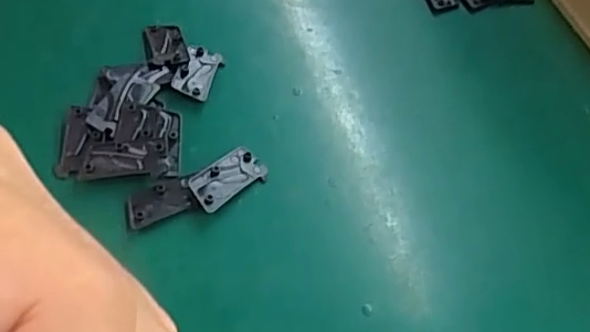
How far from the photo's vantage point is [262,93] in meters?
0.285

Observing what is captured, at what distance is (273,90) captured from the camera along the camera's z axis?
0.941ft

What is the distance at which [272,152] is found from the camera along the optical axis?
0.266 meters

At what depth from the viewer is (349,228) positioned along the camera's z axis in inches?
9.68

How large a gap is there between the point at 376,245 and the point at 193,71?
0.114 metres

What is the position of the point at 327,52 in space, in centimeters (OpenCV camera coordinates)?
(1.6, -5.5, 30.5)

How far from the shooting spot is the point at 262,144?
0.268 metres

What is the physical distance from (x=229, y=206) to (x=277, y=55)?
9.0cm

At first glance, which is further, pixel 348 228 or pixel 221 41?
pixel 221 41

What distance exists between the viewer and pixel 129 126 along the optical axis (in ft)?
0.845

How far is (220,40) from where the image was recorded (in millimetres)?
306

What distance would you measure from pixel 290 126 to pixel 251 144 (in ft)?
0.069

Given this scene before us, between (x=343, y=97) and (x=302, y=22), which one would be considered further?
(x=302, y=22)

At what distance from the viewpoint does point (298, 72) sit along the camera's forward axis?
11.59 inches

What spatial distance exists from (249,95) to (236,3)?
0.068 meters

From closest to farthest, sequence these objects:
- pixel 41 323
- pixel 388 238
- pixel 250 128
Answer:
pixel 41 323 → pixel 388 238 → pixel 250 128

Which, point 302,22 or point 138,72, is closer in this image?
point 138,72

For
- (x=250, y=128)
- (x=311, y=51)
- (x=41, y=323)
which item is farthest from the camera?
(x=311, y=51)

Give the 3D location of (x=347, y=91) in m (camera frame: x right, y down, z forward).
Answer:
(0.024, -0.034, 0.290)

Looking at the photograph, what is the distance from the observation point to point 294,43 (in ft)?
1.006

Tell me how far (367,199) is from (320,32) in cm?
10.1

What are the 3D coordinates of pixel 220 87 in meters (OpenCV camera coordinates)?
(-0.034, -0.036, 0.287)

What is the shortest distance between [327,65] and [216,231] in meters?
0.105
